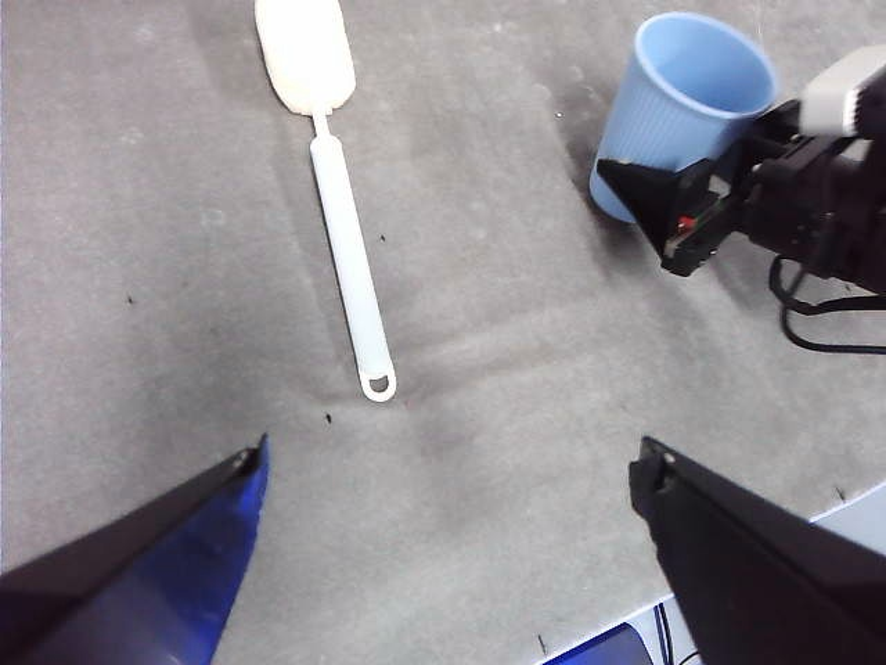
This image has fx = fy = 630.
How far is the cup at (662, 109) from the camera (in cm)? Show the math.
True size ≈ 6.7 cm
Endpoints: (626, 73), (709, 157)
Size in pixels = √((709 − 626)² + (157 − 73)²) = 118 px
Depth = focal length × true size / size in pixels = 630 × 6.7 / 118 = 35.8 cm
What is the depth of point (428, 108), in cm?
45.2
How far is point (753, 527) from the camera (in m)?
0.09
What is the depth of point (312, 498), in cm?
32.0
